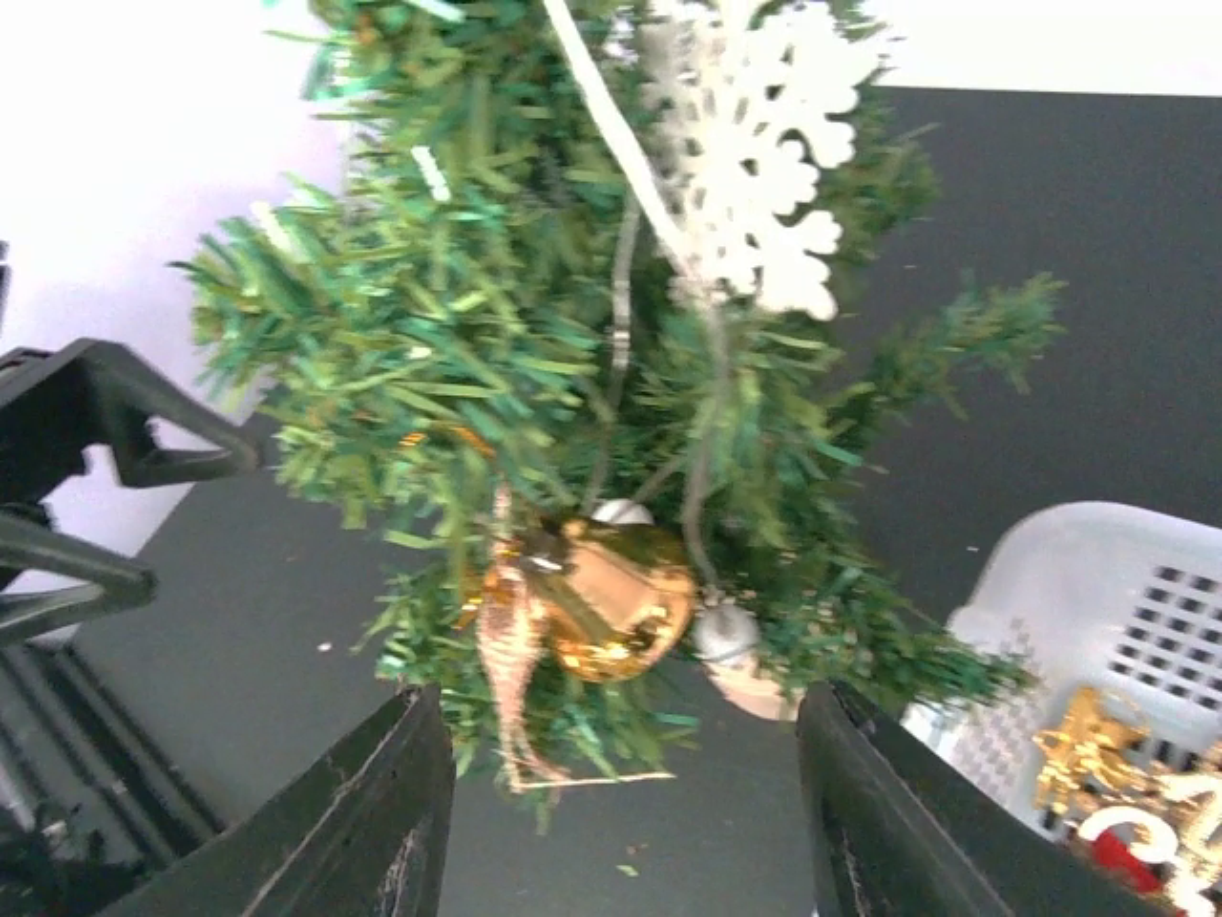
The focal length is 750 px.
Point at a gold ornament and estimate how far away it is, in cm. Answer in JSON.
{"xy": [613, 587], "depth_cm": 14.5}
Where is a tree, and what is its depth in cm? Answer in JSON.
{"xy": [426, 310], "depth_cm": 12.5}
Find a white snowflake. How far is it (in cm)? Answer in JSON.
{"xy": [749, 86], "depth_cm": 14.6}
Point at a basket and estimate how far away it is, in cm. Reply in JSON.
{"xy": [1104, 591], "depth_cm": 28.3}
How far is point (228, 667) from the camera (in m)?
0.535
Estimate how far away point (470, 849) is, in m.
0.404
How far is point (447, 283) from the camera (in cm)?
12.7
